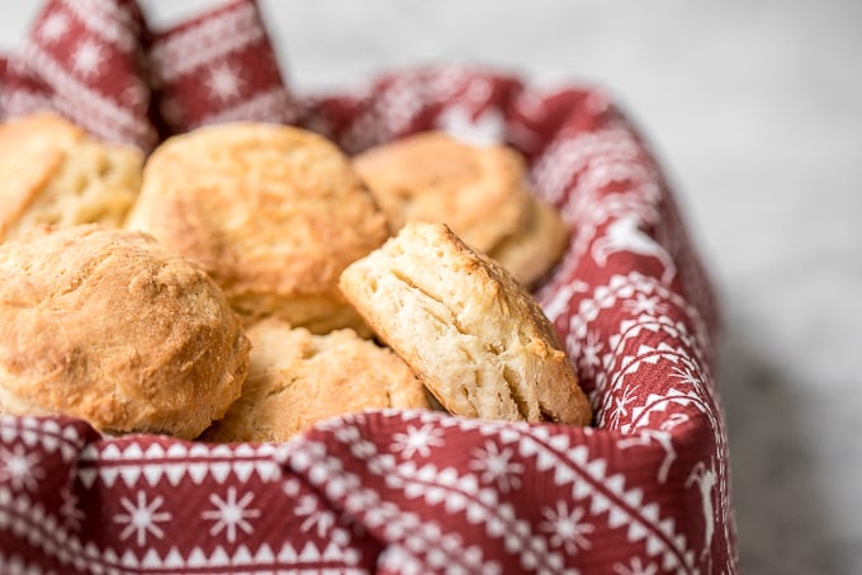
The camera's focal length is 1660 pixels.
**what depth is pixel (571, 144) at
Round it. Use a full sentence.**
Looking through the camera, pixel (571, 144) is about 53 cm away.

**Report the depth value at the biscuit at (263, 218). Round it. Use a full sentence.**
Looking through the camera, the biscuit at (263, 218) is about 43 cm away.

**For pixel (824, 357) and pixel (292, 326), whose distance to the camera is larger? Use a full sentence.**
In terms of distance to the camera, between pixel (824, 357) and pixel (292, 326) the larger belongs to pixel (824, 357).

**How far back from the lens is pixel (470, 455)? Round it. Use a full sentence.**
Pixel (470, 455) lies at roughly 35 cm from the camera.

**What's the spatial distance between the biscuit at (263, 218) and pixel (292, 326)? Round it. Use a full sentence.**
The biscuit at (263, 218) and pixel (292, 326) are 3 cm apart.

**what's the real distance pixel (470, 455) to pixel (571, 144)
Round it. Use a full sentence.**
Going straight from pixel (470, 455) to pixel (571, 144) covers 20 cm.

